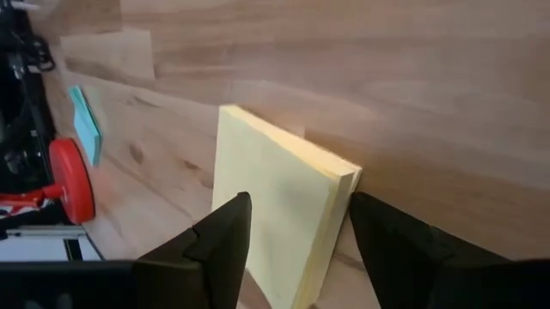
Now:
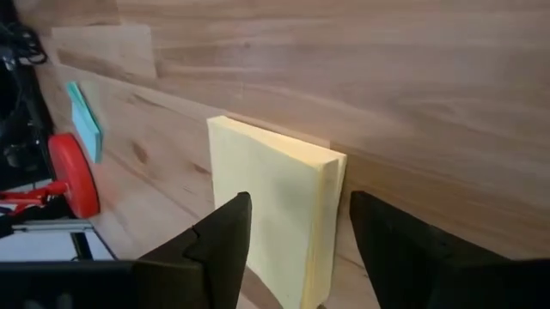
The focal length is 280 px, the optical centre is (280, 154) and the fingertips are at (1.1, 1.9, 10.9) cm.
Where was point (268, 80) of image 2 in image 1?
[255, 76]
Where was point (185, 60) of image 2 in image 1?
[180, 61]
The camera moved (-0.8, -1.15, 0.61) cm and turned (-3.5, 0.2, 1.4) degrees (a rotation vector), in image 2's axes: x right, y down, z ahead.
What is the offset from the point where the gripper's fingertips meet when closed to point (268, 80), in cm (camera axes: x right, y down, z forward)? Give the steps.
In image 1: (255, 76)
Lens distortion: small
Without the rotation = (255, 76) rotated by (3.5, -0.2, -1.4) degrees = (251, 58)
Parallax in y = 58 - 80 = -22 px
Pixels from centre = 58 - 154 = -96 px
Depth = (focal length * move down - pixels from centre * move ahead) / parallax = (280 * (-1.15) - (-96) * 0.61) / (-22) = (-322 - (-58.56)) / (-22) = -263.44 / (-22) = 12.0 cm
Right of the camera = (x - centre x) * depth / focal length = (268 - 280) * 12.0 / 280 = -0.5 cm
Down from the camera = (y - centre y) * depth / focal length = (80 - 154) * 12.0 / 280 = -3.2 cm
From the fingertips = (right, down, depth) - fingertips = (-0.5, -3.2, 12.0) - (1.1, 1.9, 10.9) = (-1.6, -5.1, 1.1) cm
Between the fingers? no
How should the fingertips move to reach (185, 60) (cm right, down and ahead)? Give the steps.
In image 1: (180, 61)
Lens distortion: small
Without the rotation = (180, 61) rotated by (3.5, -0.2, -1.4) degrees = (174, 44)
Parallax in y = 44 - 60 = -16 px
Pixels from centre = 44 - 154 = -110 px
Depth = (focal length * move down - pixels from centre * move ahead) / parallax = (280 * (-1.15) - (-110) * 0.61) / (-16) = (-322 - (-67.1)) / (-16) = -254.9 / (-16) = 15.9 cm
Right of the camera = (x - centre x) * depth / focal length = (185 - 280) * 15.9 / 280 = -5.4 cm
Down from the camera = (y - centre y) * depth / focal length = (60 - 154) * 15.9 / 280 = -5.3 cm
From the fingertips = (right, down, depth) - fingertips = (-5.4, -5.3, 15.9) - (1.1, 1.9, 10.9) = (-6.5, -7.2, 5.0) cm
Between the fingers? no
